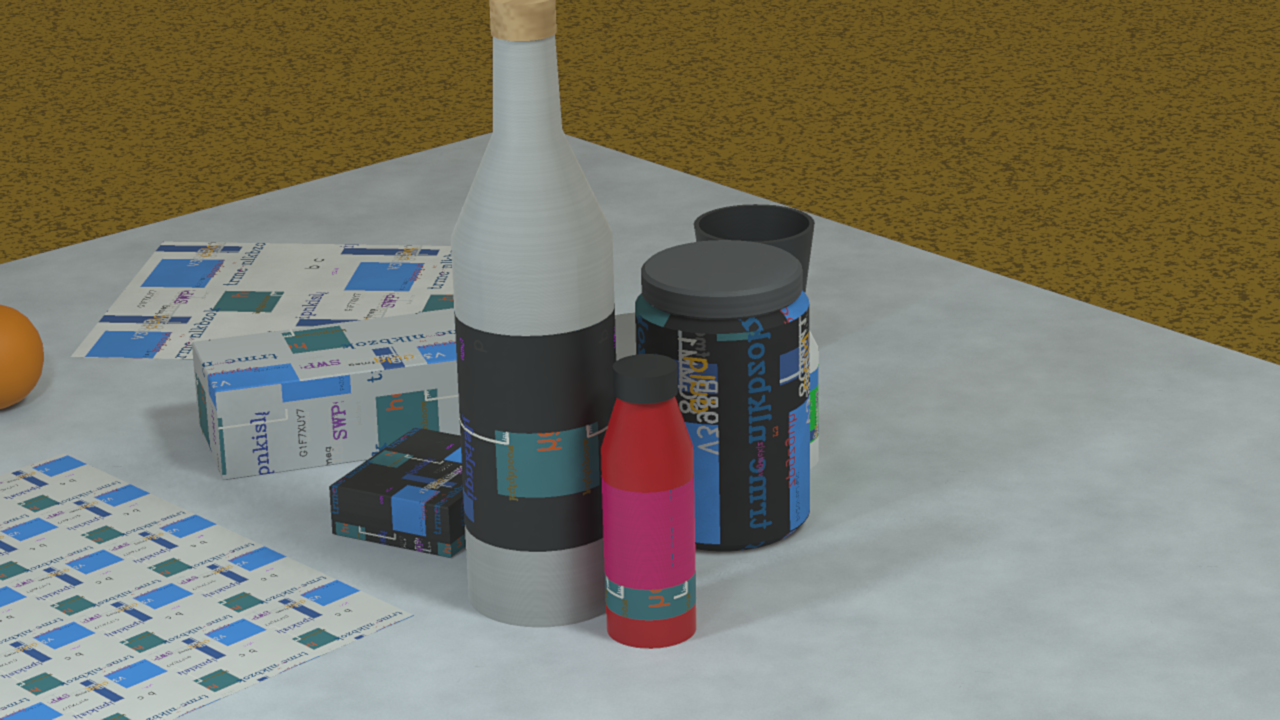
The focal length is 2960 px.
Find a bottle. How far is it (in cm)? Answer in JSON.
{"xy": [532, 346], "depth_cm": 137.0}
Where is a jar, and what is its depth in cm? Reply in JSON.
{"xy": [736, 382], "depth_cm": 145.8}
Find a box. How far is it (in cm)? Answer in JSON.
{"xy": [324, 391], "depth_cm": 159.5}
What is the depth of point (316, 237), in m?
1.969
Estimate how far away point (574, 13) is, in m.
5.976
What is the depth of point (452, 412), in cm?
162.2
